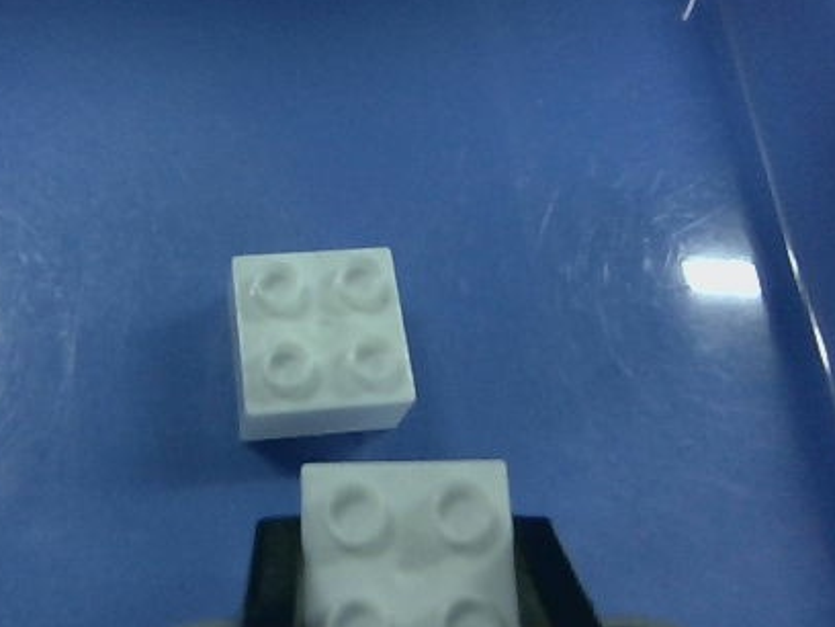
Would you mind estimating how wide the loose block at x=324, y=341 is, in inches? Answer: 1.3 in.
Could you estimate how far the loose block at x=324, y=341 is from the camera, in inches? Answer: 7.1 in.
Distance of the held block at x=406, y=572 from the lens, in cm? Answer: 14.0 cm.
